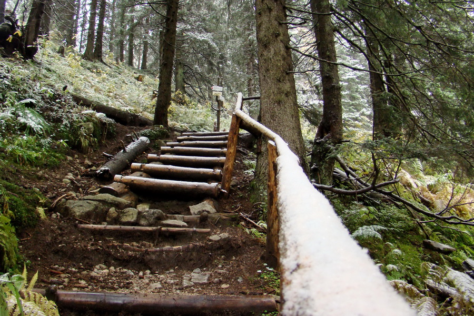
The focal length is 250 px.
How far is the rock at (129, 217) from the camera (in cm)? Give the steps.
Opposite edges: (119, 215), (138, 215)
Physical size ≈ 26.5 cm
Size in the image = 138 − 119 = 19 px
Distance from the camera = focal length × physical size ÷ size in the image = 250 × 26.5 ÷ 19 = 348.7 cm
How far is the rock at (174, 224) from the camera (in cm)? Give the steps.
Opposite edges: (160, 222), (187, 224)
Physical size ≈ 37.7 cm
Size in the image = √((187 − 160)² + (224 − 222)²) = 27 px
Distance from the camera = focal length × physical size ÷ size in the image = 250 × 37.7 ÷ 27 = 349.1 cm
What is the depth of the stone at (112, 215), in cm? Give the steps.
Opposite edges: (112, 207), (112, 224)
Physical size ≈ 24.4 cm
Size in the image = 224 − 207 = 17 px
Distance from the camera = focal length × physical size ÷ size in the image = 250 × 24.4 ÷ 17 = 358.8 cm
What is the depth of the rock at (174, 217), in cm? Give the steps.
Opposite edges: (166, 215), (183, 218)
Physical size ≈ 26.3 cm
Size in the image = √((183 − 166)² + (218 − 215)²) = 17 px
Distance from the camera = focal length × physical size ÷ size in the image = 250 × 26.3 ÷ 17 = 386.8 cm
